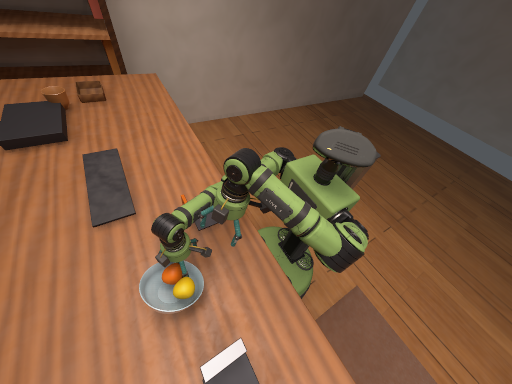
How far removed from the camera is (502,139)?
11.997ft

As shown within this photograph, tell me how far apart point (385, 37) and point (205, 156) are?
4.29m

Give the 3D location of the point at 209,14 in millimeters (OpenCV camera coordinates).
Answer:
(-460, -1754, 1957)

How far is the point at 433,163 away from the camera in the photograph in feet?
9.98

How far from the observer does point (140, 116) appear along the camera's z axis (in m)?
1.20

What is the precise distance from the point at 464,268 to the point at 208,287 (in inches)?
99.02

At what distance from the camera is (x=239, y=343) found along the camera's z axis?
1.481 ft

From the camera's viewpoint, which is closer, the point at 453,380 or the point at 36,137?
the point at 36,137

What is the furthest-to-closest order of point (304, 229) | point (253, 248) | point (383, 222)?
1. point (383, 222)
2. point (253, 248)
3. point (304, 229)

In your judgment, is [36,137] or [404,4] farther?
[404,4]

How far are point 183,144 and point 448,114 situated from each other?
219.43 inches

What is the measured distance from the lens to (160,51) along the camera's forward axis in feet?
6.44

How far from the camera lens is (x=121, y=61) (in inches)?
58.32

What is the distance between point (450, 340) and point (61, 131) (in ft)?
9.12

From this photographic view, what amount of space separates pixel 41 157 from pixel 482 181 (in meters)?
4.78

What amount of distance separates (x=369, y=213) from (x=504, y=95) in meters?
3.92

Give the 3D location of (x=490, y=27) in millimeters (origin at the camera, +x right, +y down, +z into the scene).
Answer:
(4017, -2818, 3391)

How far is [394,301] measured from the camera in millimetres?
1582

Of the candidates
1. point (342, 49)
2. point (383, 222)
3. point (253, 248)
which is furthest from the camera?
point (342, 49)

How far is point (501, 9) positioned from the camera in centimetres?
324.8

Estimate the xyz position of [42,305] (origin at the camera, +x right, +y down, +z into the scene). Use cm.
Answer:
(-60.2, 32.0, 55.8)

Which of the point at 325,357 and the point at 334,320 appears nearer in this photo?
the point at 325,357

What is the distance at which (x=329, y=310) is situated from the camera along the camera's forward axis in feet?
4.77
